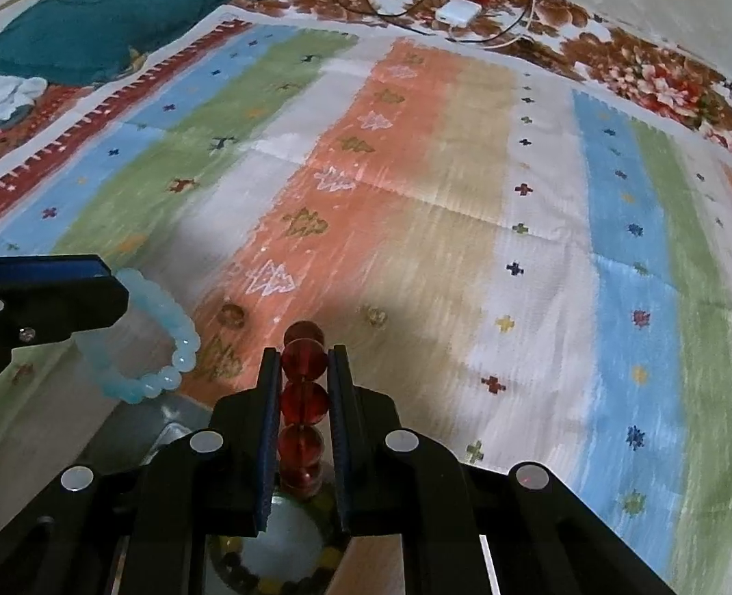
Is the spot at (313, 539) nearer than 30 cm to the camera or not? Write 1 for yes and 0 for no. 1
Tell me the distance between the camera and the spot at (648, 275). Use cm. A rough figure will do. 37
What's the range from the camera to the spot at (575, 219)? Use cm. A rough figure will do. 41
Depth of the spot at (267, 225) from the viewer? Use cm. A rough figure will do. 37
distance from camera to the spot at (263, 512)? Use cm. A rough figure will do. 7
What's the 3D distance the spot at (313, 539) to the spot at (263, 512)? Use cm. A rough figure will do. 19
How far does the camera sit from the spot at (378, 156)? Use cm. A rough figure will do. 44
